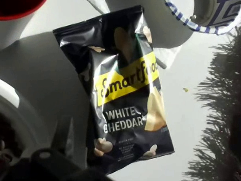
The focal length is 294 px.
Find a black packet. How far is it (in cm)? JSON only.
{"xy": [119, 91], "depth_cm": 29.0}
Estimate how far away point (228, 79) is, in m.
0.422
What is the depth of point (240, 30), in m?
0.446
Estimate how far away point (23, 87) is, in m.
0.307
